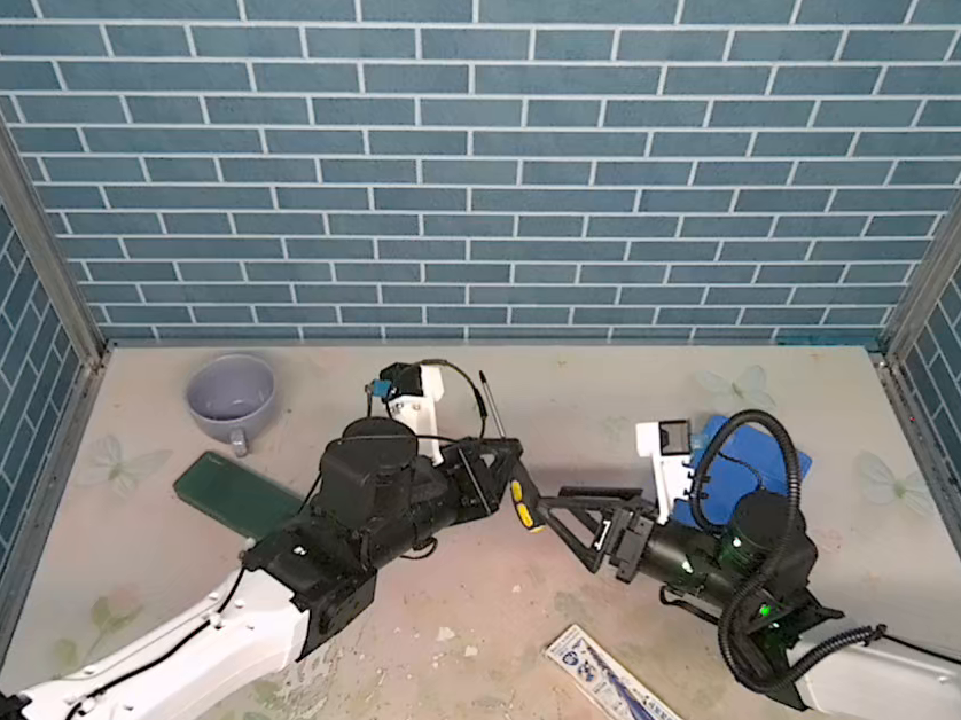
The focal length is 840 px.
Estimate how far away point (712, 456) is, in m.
0.73
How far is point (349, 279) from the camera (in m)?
1.18
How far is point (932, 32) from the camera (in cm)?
91.7
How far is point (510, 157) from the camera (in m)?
1.03
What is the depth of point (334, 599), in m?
0.60
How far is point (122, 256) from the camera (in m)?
1.15
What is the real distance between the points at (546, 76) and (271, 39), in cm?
30.5
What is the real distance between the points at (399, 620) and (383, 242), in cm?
49.9
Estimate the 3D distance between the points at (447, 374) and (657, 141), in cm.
42.1
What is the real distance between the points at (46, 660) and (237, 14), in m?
0.73
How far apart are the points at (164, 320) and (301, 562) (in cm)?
75.6
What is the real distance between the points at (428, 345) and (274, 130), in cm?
39.1
